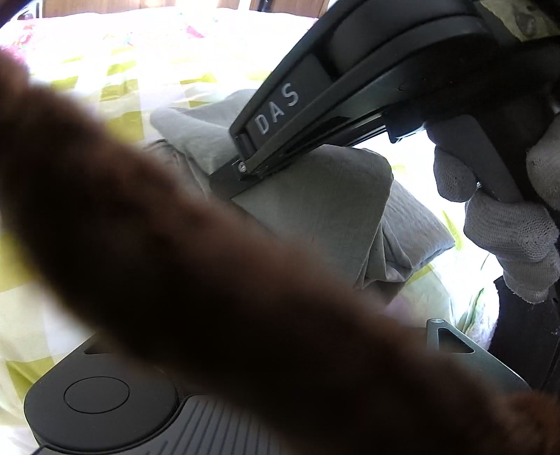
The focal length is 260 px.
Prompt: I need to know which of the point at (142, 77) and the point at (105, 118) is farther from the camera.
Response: The point at (142, 77)

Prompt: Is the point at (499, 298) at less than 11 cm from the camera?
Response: No

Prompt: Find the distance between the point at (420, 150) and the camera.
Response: 36.0 cm

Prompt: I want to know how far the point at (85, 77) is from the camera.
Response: 27.2 cm

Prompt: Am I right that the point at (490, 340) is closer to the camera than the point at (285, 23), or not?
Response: Yes

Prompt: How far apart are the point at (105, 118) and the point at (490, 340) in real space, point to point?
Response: 48.1 cm

